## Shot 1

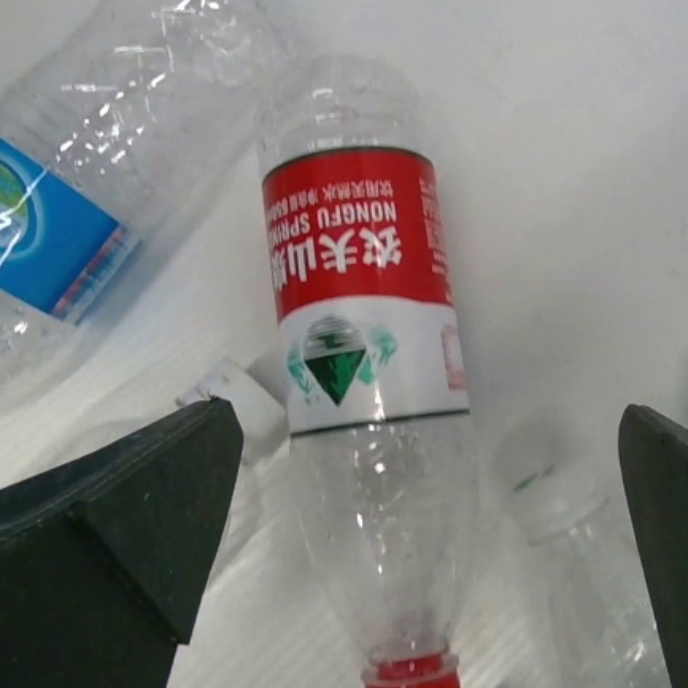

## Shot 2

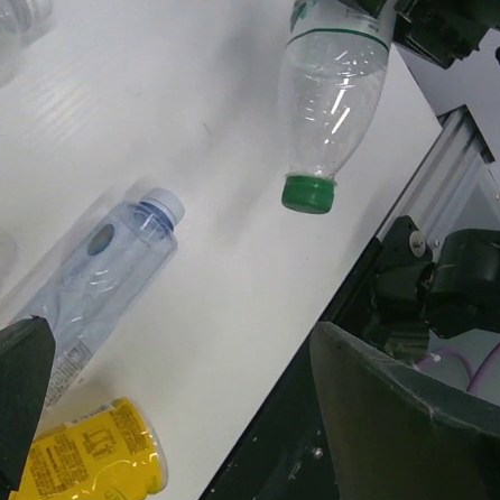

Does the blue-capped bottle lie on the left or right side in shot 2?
Left
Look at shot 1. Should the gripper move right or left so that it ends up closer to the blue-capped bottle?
Left
